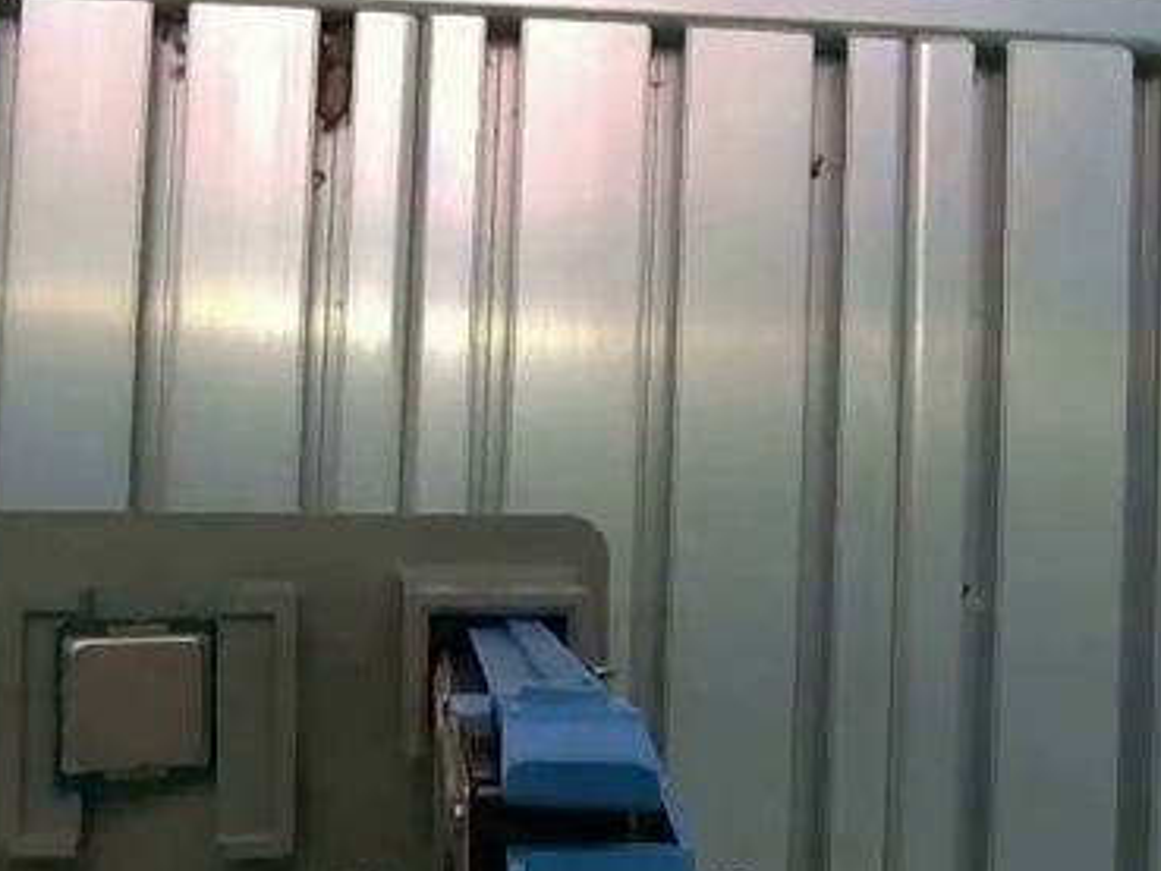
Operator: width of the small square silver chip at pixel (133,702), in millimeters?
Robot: Approximately 32 mm.
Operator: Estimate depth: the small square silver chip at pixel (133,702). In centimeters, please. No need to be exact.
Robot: Approximately 27 cm.
